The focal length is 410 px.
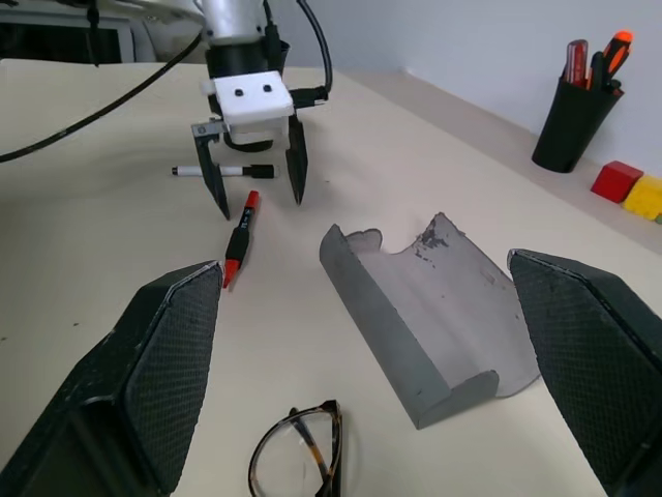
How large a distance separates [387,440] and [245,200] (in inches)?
10.24

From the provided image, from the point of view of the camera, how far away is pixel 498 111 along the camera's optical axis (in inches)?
29.86

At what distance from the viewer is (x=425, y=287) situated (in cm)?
33.3

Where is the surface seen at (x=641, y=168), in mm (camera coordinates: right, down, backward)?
(461, -117, -593)

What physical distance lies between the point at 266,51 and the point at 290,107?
0.266ft

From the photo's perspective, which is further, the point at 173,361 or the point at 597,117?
the point at 597,117

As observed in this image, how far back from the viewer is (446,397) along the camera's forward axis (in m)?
0.22

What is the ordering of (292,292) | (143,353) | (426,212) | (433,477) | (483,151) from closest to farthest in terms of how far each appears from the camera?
(143,353) → (433,477) → (292,292) → (426,212) → (483,151)

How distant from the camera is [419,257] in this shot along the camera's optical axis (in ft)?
1.18

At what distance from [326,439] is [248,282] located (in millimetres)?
133

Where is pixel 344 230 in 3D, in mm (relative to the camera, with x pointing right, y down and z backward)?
(15, -16, -384)

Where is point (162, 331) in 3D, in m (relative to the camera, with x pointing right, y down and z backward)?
(-0.028, 0.014, -0.067)

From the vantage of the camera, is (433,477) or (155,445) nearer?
(155,445)

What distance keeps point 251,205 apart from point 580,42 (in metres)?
0.48

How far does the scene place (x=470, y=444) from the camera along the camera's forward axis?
0.23 meters

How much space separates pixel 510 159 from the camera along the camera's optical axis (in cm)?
60.3

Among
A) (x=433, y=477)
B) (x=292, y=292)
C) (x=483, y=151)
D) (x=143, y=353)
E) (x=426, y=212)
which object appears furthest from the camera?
(x=483, y=151)

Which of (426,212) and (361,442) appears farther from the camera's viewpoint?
(426,212)

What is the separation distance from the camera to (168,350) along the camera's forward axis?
69 mm

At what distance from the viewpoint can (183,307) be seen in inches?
2.98

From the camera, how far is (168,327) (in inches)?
2.71

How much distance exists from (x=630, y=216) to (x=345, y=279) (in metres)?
0.43

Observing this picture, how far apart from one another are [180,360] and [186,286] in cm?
1.4
